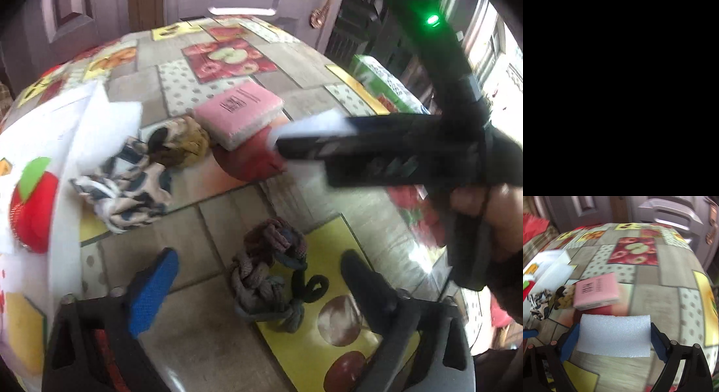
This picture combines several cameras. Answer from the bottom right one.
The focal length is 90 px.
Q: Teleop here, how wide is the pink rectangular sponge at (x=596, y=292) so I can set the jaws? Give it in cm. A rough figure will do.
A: 5 cm
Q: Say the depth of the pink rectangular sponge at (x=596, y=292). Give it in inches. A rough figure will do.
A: 5 in
